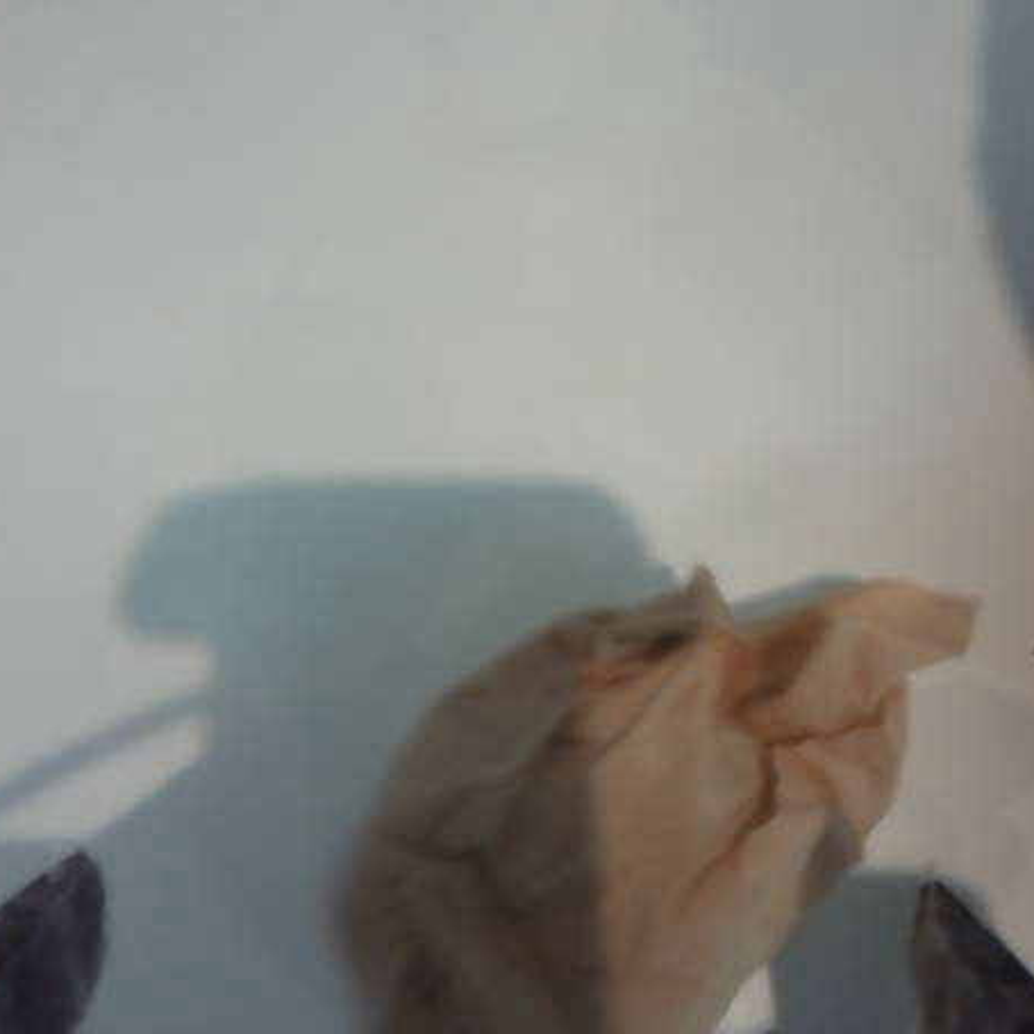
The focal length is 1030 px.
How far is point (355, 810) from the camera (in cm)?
15.6
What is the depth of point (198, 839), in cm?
15.3
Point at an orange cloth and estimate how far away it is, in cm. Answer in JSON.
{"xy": [612, 823], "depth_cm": 12.1}
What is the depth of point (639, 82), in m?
0.212
